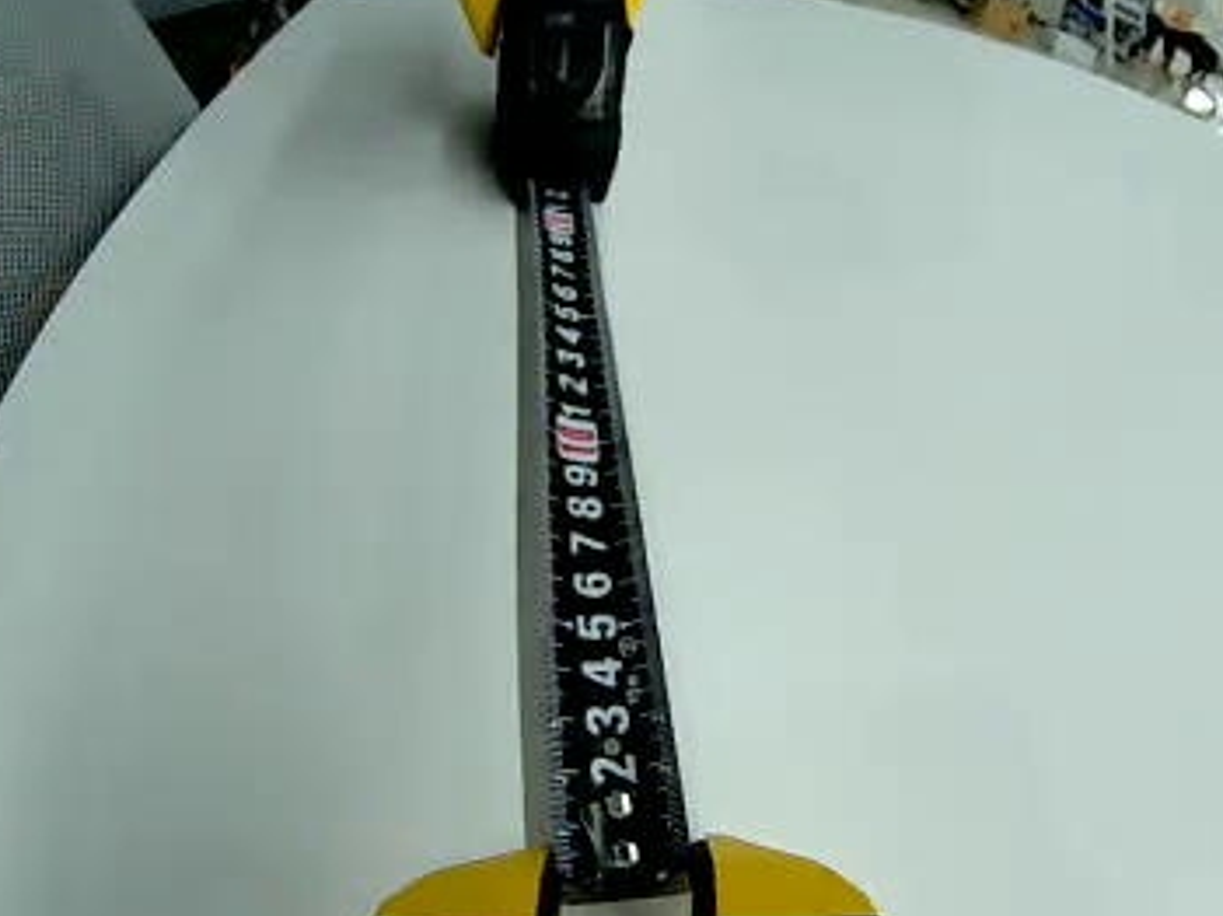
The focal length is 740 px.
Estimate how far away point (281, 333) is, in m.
0.206
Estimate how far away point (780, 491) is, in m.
0.187
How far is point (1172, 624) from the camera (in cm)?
17.3
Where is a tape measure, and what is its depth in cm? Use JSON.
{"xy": [592, 620], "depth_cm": 15.1}
